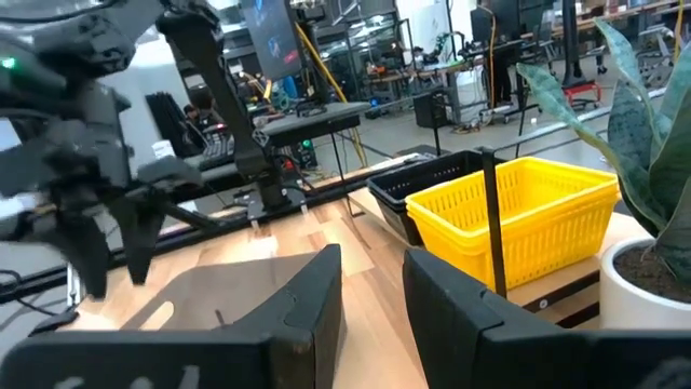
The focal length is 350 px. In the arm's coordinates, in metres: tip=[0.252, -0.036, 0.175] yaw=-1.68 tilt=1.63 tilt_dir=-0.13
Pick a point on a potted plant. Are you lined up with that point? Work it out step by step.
Potted plant: pixel (646, 146)
Spot straight below the gripper: below the picture
Gap right in the picture ~ 0.190 m
Gap up in the picture ~ 0.131 m
Picture right, in the arm's axes = (cos(yaw), sin(yaw)) = (cos(-1.68), sin(-1.68)) = (-0.109, -0.994)
Picture up, in the arm's axes = (-sin(yaw), cos(yaw)) = (0.994, -0.109)
Move = gap right * picture right + gap up * picture up = 0.190 * (-0.109, -0.994) + 0.131 * (0.994, -0.109) = (0.110, -0.203) m
Goal = tip + move = (0.252, -0.036) + (0.110, -0.203) = (0.362, -0.239) m
Length of the move = sqrt(0.110**2 + (-0.203)**2) = 0.231 m
Lined up (within 0.02 m)? 0.231 >= 0.02, so no
